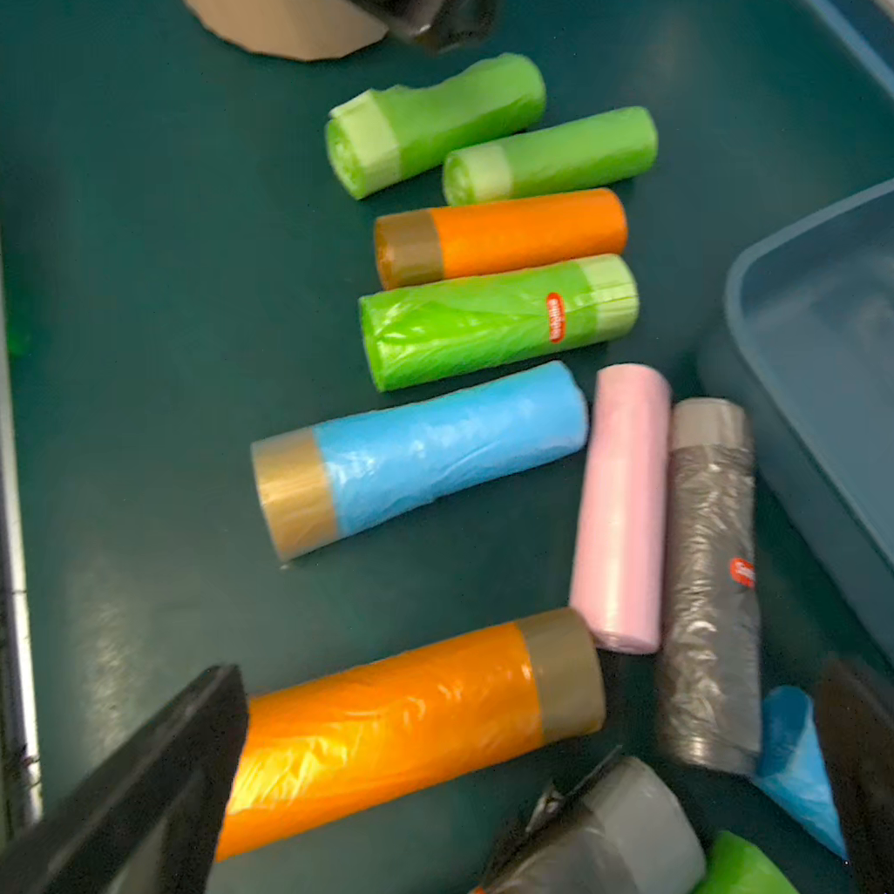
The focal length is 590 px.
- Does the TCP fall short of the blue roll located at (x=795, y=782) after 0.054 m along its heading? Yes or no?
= Yes.
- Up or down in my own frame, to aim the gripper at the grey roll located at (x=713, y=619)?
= down
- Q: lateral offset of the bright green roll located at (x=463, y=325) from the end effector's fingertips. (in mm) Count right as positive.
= -27
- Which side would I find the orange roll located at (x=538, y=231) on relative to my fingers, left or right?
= right
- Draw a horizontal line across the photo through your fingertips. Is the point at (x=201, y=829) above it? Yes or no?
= No.
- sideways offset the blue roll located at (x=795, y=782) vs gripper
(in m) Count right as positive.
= 0.11
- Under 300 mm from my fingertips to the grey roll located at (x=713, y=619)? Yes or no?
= Yes.
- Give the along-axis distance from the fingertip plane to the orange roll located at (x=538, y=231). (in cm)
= 29
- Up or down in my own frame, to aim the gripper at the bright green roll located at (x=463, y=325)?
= down
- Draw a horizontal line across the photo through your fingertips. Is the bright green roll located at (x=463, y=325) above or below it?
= Above.
